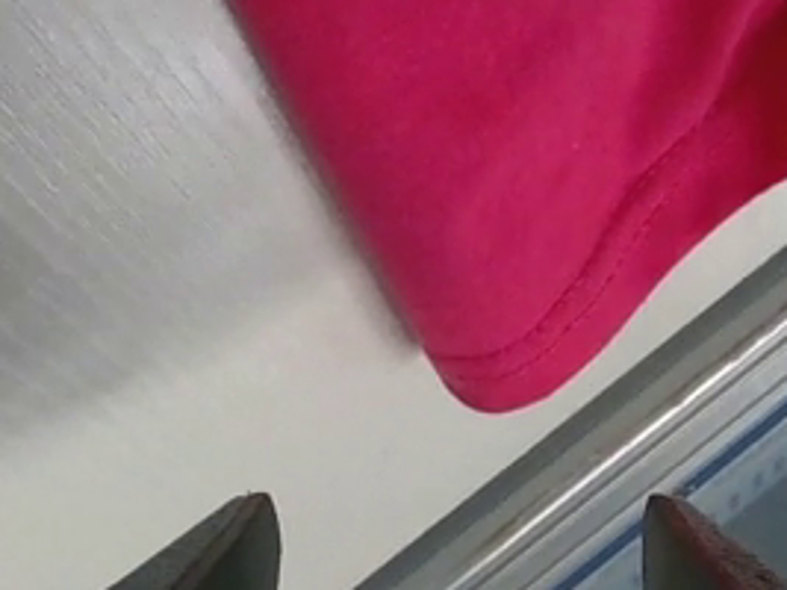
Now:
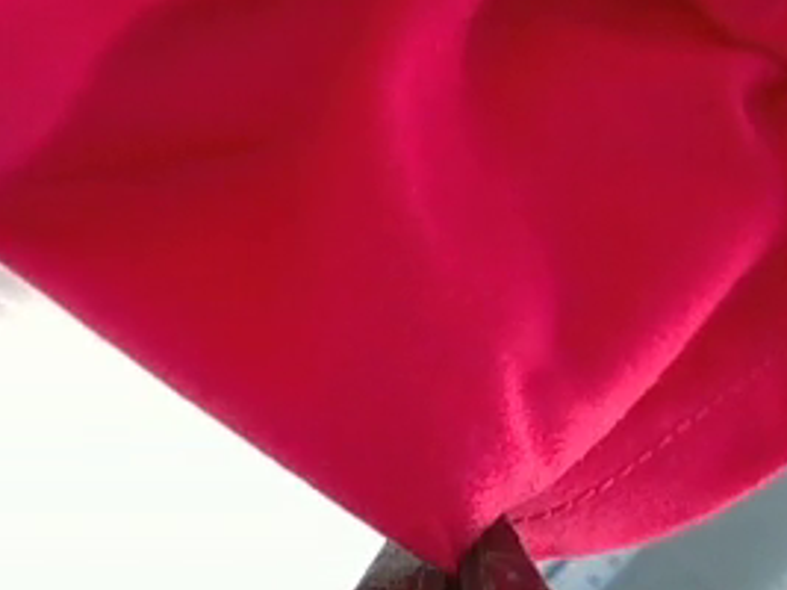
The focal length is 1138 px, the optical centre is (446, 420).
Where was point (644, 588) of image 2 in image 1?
hidden
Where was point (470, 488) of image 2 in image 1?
moved
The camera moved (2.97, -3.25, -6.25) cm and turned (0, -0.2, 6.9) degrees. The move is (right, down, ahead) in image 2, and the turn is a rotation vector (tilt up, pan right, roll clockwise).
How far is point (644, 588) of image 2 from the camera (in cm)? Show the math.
Same point in image 1: hidden, so can't triangulate
Depth ≈ 53.6 cm
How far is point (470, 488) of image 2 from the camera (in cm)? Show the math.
Same point in image 1: it moved, so can't triangulate
Depth ≈ 13.4 cm
